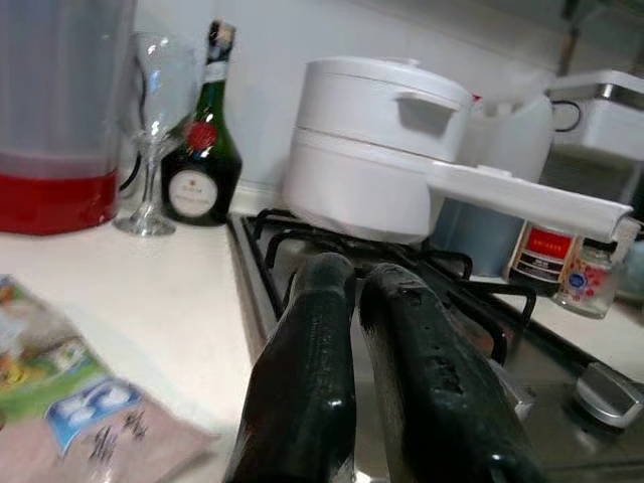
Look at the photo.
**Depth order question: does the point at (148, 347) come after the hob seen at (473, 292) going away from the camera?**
No

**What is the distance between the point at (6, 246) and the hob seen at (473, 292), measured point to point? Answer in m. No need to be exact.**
Approx. 0.45 m

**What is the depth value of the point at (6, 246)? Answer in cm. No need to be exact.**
Approx. 34 cm

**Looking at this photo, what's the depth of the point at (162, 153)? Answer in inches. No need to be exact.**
Approx. 18 in

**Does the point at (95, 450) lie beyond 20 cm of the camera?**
No

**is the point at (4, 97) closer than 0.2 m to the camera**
No

